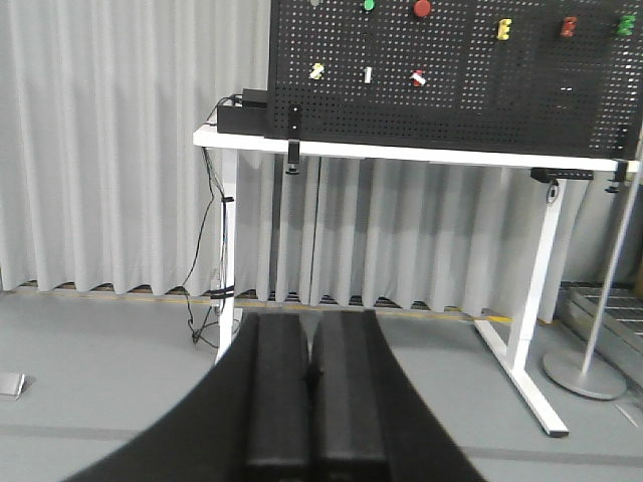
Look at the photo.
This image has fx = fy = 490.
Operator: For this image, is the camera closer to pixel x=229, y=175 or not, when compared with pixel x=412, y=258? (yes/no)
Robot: Yes.
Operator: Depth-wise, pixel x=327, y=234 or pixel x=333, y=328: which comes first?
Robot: Pixel x=333, y=328.
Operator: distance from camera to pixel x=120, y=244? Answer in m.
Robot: 2.07 metres.
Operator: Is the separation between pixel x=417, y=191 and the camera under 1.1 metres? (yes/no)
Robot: No.
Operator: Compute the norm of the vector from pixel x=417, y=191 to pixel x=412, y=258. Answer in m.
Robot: 0.30 metres.
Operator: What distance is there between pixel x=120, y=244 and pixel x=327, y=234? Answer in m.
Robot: 0.86 metres.
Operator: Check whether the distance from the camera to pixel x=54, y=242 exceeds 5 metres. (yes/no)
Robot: No.
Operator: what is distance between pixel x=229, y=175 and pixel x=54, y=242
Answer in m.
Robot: 1.01 metres.
